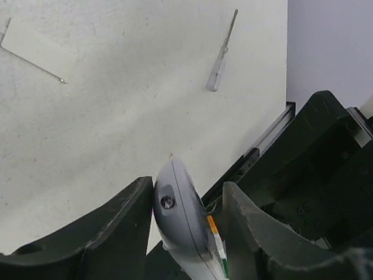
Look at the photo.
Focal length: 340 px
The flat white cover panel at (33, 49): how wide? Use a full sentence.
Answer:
The width across the flat white cover panel at (33, 49) works out to 0.9 in.
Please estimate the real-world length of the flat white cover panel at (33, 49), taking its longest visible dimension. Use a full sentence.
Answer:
The longest side of the flat white cover panel at (33, 49) is approximately 2.3 in.
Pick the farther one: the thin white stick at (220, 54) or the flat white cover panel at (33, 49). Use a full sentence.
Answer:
Looking at the thin white stick at (220, 54) and the flat white cover panel at (33, 49), the one further back is the thin white stick.
